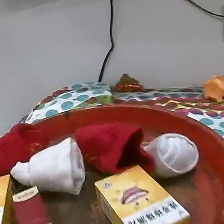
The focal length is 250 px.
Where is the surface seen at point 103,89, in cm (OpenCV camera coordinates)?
(-1.7, -5.0, 53.5)

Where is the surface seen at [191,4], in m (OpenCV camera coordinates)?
(0.173, -0.246, 0.490)

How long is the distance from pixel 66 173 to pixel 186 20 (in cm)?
43.3

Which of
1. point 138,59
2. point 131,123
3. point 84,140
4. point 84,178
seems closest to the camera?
point 84,178

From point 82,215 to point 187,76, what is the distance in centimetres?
42.9

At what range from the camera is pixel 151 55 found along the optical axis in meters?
0.552

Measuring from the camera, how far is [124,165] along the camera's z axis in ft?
0.831

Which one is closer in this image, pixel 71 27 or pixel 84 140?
pixel 84 140

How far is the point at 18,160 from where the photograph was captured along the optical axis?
0.288m

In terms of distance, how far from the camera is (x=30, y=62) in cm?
59.0

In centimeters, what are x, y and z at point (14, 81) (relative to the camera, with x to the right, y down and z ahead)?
(-24.9, -9.2, 61.6)

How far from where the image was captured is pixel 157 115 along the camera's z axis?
0.360 meters

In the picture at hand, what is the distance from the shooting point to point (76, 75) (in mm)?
593

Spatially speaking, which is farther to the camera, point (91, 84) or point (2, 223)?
point (91, 84)

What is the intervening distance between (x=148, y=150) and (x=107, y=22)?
1.192ft

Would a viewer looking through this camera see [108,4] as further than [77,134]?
Yes

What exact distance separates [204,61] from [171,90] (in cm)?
10.7

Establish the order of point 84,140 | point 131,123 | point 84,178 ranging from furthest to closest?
point 131,123, point 84,140, point 84,178

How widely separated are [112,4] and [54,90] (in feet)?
0.838

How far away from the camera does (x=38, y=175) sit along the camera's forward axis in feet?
0.799

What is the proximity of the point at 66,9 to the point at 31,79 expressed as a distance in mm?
201

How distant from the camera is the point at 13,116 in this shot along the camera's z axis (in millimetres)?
659

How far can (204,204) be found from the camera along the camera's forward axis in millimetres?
227
